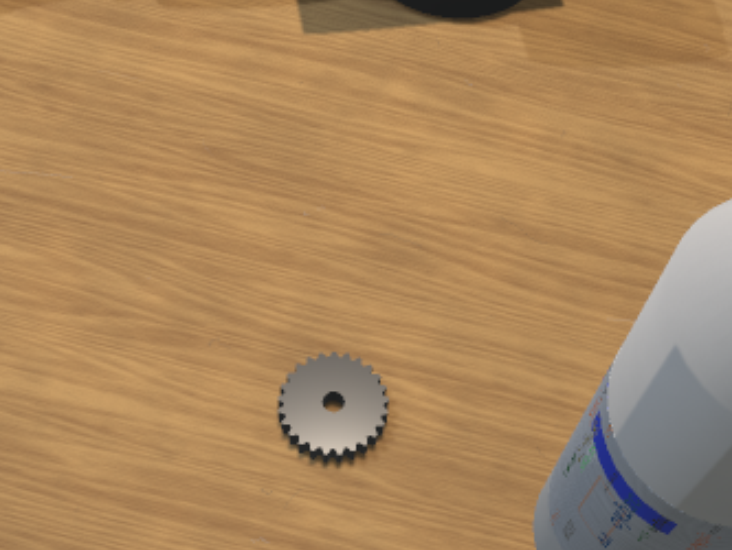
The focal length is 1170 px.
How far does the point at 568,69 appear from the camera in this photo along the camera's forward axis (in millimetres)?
688

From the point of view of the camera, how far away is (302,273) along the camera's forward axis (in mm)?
613

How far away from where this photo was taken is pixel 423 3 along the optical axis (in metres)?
0.691

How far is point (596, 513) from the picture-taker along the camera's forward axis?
1.485ft

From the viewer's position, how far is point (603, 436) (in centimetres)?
42.3

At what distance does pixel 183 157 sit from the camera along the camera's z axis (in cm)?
64.4
